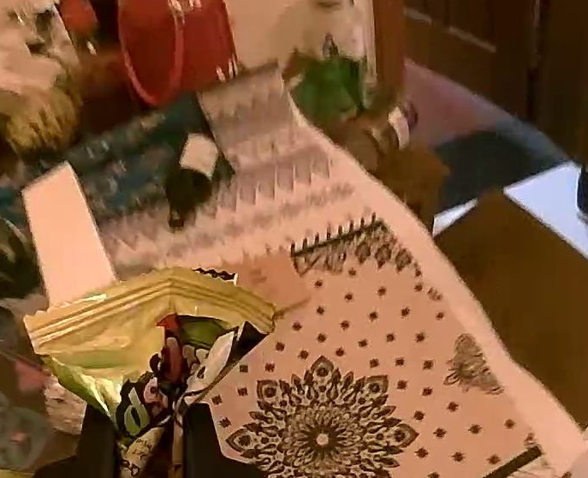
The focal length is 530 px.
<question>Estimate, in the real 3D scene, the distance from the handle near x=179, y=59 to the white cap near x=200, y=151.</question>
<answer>8.7 centimeters</answer>
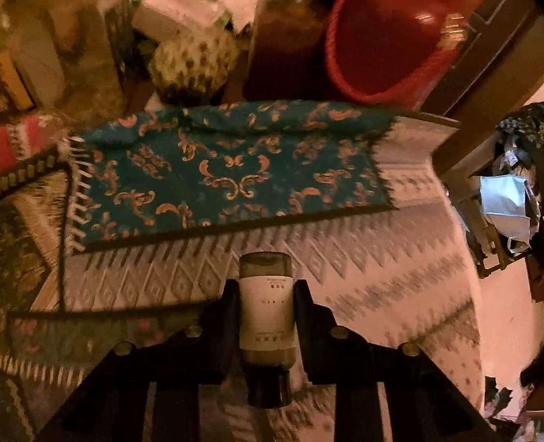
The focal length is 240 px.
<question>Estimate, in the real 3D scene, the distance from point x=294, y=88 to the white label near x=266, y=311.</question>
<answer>15.8 centimeters</answer>
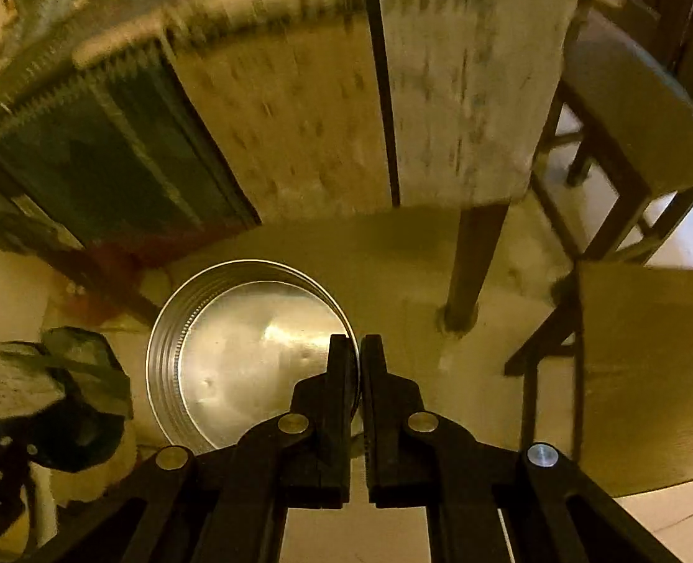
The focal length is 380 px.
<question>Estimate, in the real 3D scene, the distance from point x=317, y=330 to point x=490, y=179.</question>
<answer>23.8 centimeters</answer>
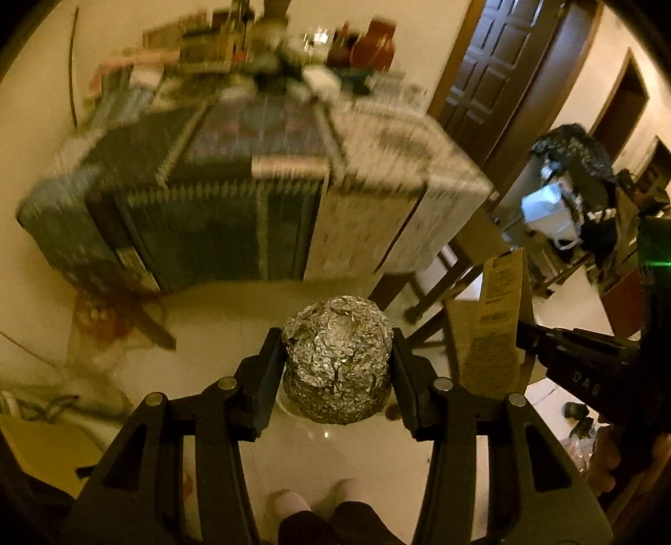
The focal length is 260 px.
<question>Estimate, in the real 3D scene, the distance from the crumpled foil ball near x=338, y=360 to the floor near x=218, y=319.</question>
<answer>89.9 centimeters</answer>
